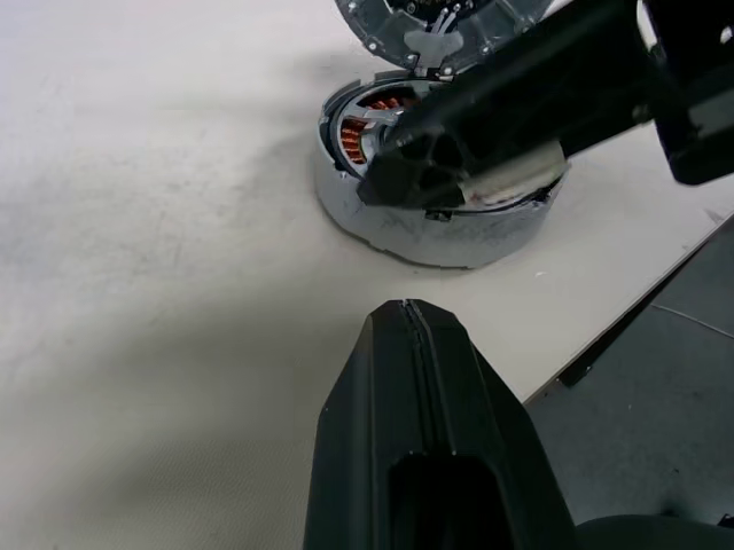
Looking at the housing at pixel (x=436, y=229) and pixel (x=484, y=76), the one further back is the housing at pixel (x=436, y=229).
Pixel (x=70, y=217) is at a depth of 172 millimeters.
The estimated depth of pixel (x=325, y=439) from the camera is 67 millimeters.
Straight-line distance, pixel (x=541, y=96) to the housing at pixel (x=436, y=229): 59 millimeters.
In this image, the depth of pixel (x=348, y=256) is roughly 170 millimeters.
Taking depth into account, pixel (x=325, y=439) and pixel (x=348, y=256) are 108 millimeters apart.
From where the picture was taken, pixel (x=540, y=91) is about 93 millimeters away.
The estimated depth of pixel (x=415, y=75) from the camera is 173 millimeters.
